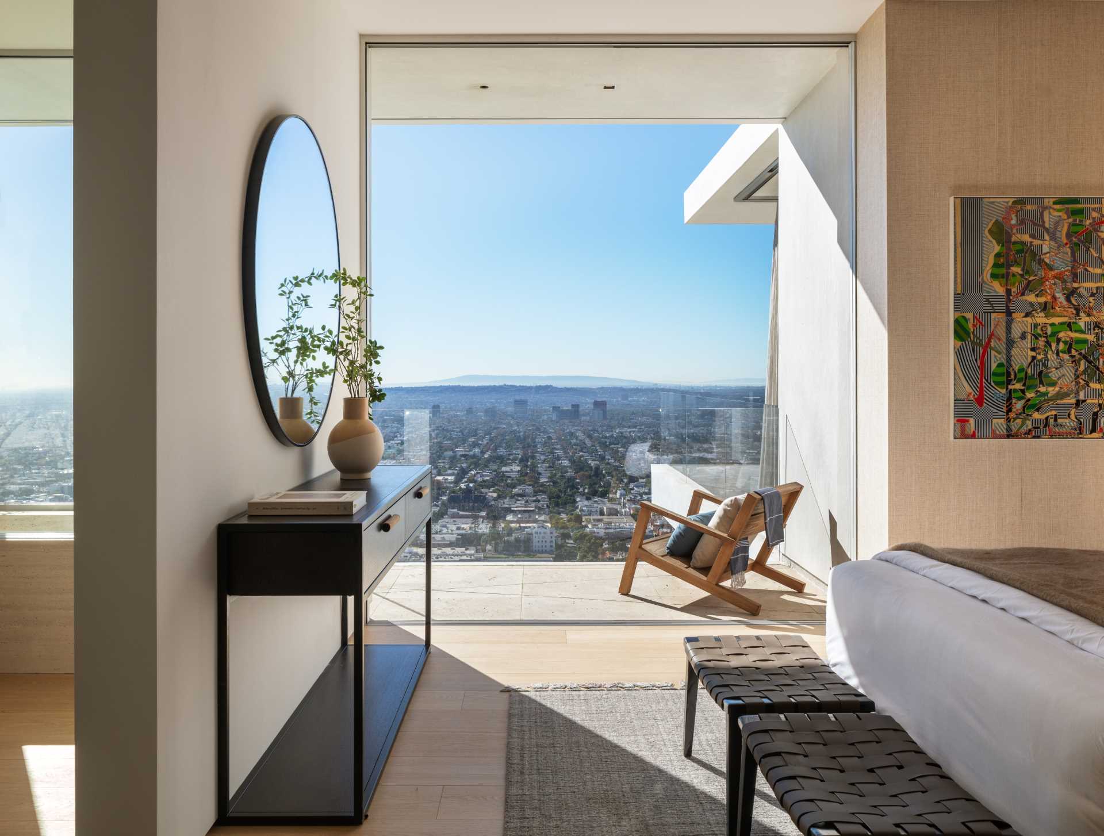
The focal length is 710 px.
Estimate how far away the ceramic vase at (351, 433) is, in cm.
260.4
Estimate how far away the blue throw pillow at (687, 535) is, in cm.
377.9
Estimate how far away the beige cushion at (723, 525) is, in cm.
368.6
